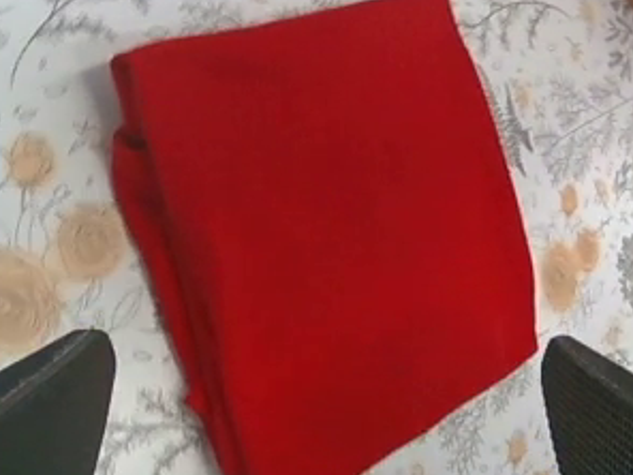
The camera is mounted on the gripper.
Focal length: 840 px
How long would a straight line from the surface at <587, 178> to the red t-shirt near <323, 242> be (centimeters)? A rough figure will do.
About 28 centimeters.
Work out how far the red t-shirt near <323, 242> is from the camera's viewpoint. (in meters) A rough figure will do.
About 0.38 meters.
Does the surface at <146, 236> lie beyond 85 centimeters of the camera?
No.
